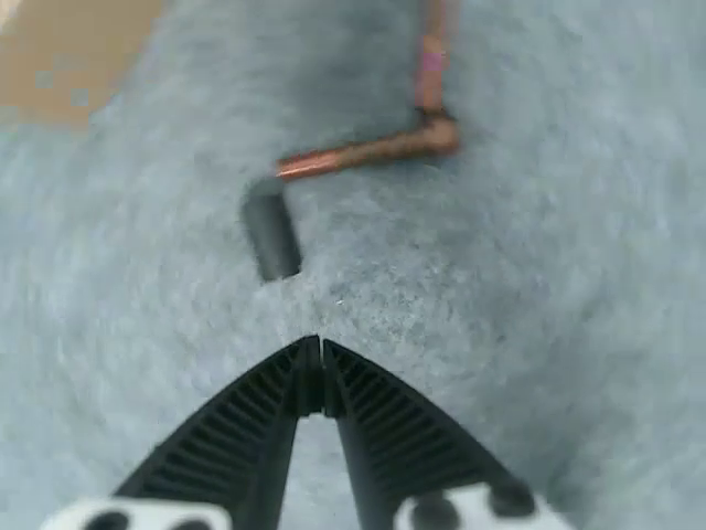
Q: What's the camera depth reading for the surface at (234, 419)?
A: 9.6 centimetres.
Q: Find the distance between the surface at (414, 49) and the camera.
A: 20.0 centimetres.
Q: For this image, determine the depth of the surface at (517, 87).
A: 19.8 centimetres.
Q: More than 11 centimetres between the camera and the surface at (0, 436)?
A: Yes.
Q: Where along the depth axis is the surface at (643, 357), counting from the camera?
A: 20.7 centimetres.
Q: In this picture, how far from the camera is the surface at (136, 44)?
A: 20.9 centimetres.
Q: Calculate the distance from the surface at (517, 87) to the surface at (136, 44).
A: 15.8 centimetres.
